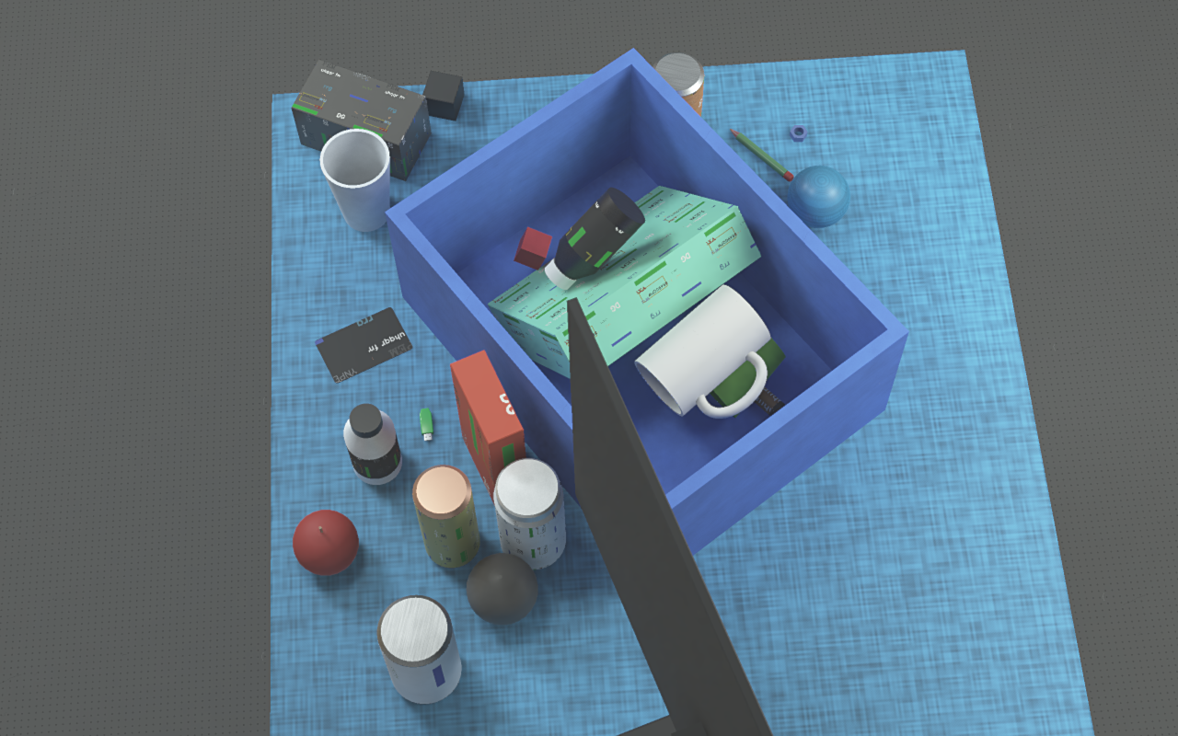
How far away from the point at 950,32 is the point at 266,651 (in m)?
1.399

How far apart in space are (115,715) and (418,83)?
1.052 meters

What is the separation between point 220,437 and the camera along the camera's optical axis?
8.793 feet

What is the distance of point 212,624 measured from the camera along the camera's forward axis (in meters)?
2.560

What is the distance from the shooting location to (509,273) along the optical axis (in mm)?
1964

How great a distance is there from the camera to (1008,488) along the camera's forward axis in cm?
185.8

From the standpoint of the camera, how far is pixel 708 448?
187.6 centimetres

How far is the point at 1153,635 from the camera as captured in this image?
2539mm

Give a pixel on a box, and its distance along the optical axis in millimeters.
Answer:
[633,280], 1790 millimeters

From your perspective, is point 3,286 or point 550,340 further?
point 3,286

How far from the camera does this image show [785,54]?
9.690 feet

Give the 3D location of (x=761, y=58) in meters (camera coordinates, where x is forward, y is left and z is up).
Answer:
(2.951, -0.265, 0.476)

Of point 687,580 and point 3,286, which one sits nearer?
point 687,580

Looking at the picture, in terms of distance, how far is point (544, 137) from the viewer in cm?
187.1

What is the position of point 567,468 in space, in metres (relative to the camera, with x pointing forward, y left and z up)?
(1.805, 0.020, -0.095)

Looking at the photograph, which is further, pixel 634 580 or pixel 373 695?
pixel 373 695

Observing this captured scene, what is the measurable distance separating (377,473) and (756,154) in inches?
20.94

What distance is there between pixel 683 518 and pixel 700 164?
0.373 meters

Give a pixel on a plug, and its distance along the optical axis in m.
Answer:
(426, 424), 1.888 m
